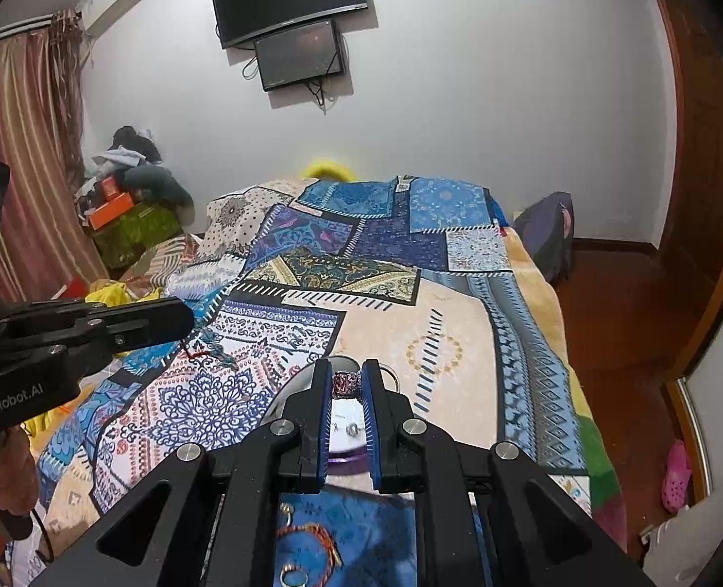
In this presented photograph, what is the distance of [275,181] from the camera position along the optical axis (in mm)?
792

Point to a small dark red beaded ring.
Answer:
[346,385]

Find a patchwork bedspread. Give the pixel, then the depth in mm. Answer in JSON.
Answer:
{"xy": [273, 334], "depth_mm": 333}

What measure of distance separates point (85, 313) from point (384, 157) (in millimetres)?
1433

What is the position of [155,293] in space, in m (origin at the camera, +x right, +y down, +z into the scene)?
(-0.569, -0.001, 0.691)

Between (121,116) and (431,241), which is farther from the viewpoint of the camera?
(121,116)

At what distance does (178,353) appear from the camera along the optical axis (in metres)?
0.295

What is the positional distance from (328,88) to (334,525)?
1.506 metres

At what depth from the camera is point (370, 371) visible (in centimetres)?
10.9

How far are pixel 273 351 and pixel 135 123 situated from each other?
2025mm

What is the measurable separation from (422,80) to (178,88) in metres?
1.320

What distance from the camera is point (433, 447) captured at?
0.228ft

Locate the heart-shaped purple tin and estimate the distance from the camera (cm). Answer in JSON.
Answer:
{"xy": [347, 458], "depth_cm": 17.9}

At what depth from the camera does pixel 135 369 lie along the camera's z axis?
1.032ft

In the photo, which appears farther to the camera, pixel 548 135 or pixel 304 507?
pixel 548 135

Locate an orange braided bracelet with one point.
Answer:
[313,538]

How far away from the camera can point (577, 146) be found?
1.092 metres

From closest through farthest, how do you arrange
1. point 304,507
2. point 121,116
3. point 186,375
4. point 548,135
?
point 304,507, point 186,375, point 548,135, point 121,116

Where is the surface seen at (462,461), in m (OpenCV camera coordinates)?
(0.027, 0.044, 0.067)

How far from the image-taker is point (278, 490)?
0.061 meters

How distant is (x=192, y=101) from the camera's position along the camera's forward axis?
1.218 meters
